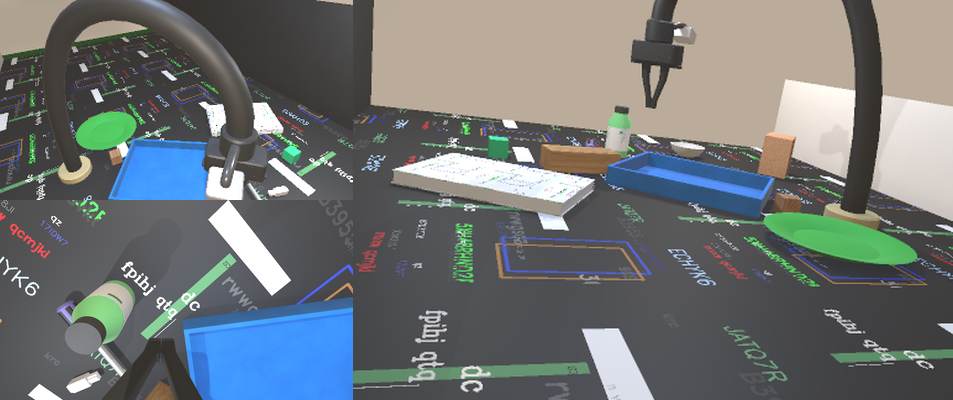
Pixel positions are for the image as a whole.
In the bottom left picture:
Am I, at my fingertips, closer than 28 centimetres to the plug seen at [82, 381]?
Yep
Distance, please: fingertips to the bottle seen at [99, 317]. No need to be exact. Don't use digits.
Six centimetres
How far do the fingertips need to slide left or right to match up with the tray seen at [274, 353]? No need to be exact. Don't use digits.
Fifteen centimetres to the right
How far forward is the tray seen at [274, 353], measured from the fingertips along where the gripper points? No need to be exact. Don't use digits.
Eleven centimetres
